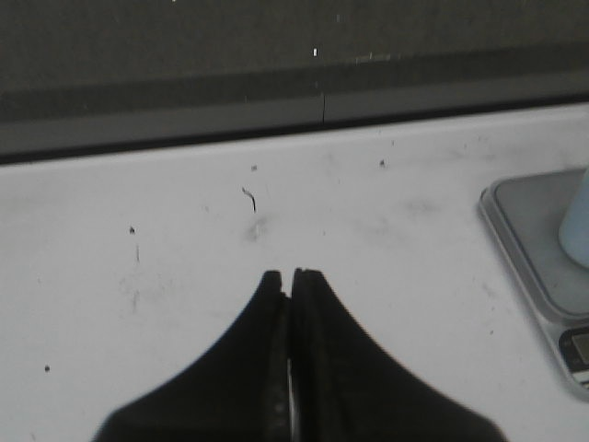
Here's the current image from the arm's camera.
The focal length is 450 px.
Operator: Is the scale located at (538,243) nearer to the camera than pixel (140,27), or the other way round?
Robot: the scale located at (538,243)
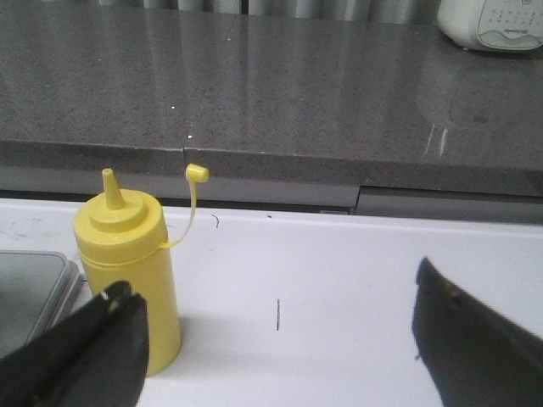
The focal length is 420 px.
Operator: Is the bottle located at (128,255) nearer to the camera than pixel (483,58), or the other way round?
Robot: the bottle located at (128,255)
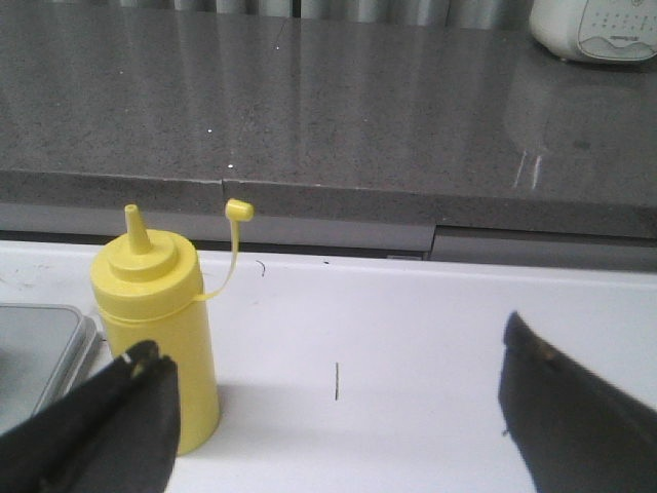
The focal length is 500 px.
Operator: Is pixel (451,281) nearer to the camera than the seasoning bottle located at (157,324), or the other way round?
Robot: the seasoning bottle located at (157,324)
